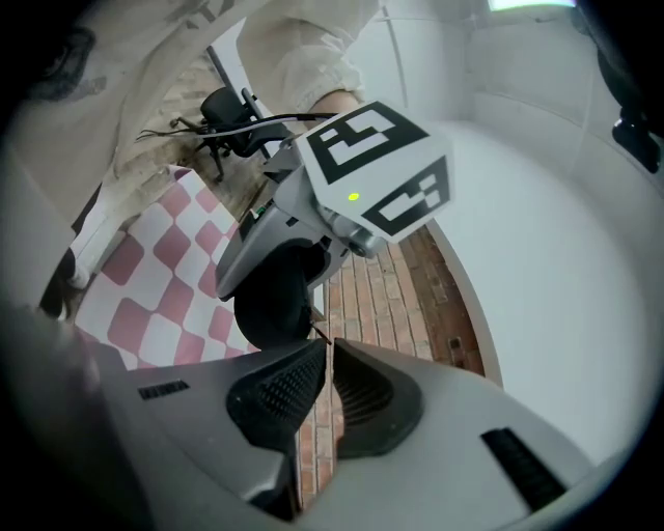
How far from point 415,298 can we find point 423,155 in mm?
578

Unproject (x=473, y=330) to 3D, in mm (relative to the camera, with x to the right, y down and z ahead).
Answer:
(482, 226, 410)

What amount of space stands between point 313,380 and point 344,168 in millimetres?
119

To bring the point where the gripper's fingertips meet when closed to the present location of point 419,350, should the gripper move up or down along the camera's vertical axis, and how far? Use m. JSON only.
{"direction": "down", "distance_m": 0.231}

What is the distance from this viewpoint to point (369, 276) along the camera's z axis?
2.186 feet

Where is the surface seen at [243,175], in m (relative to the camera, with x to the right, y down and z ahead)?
(-1.086, -1.074, 1.595)

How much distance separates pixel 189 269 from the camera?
294 mm

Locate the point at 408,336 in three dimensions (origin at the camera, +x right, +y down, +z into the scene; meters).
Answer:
(0.258, 0.248, 0.484)

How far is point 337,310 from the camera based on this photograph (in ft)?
2.029

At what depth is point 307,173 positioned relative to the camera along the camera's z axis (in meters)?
0.100

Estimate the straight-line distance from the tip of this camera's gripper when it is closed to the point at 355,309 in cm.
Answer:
51.6

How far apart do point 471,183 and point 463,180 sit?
46 mm

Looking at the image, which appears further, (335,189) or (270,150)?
(270,150)

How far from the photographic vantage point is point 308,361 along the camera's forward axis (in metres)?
0.071

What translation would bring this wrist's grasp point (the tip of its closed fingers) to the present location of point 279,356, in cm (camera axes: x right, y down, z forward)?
(-1.7, -1.3, -4.5)

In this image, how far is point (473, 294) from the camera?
1.233 ft

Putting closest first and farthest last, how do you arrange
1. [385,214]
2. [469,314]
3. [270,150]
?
1. [385,214]
2. [469,314]
3. [270,150]

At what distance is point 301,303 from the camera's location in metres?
0.133

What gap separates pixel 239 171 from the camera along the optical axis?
5.008 ft

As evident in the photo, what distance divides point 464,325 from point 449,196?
556 millimetres

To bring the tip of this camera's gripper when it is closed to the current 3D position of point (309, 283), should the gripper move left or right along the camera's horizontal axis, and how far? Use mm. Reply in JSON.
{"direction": "left", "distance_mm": 20}

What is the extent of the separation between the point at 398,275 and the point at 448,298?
0.215 m

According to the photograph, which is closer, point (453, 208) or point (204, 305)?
point (204, 305)

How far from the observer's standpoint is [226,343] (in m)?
0.343

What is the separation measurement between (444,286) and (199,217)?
842 mm

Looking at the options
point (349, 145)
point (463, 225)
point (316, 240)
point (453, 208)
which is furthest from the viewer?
point (453, 208)
